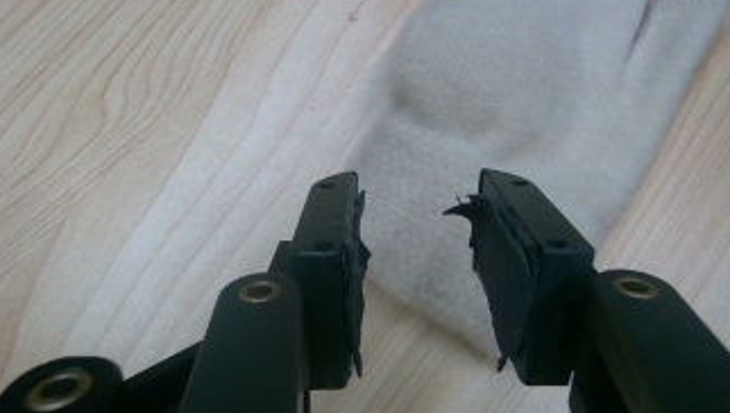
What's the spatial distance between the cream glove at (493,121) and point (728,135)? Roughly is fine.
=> Somewhere around 3 in.
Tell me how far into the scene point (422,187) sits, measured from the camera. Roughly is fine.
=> 6 in, roughly.
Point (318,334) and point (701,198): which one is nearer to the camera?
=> Point (318,334), by the look of it.
